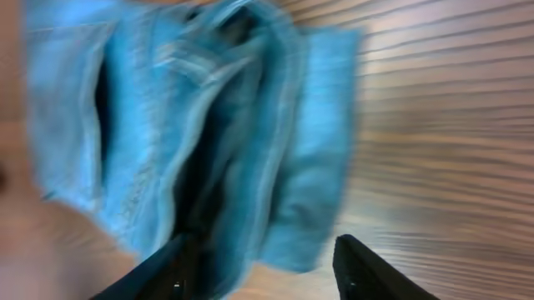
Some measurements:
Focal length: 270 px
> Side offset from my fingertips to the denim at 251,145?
10 mm to the left
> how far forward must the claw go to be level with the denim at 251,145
104 mm
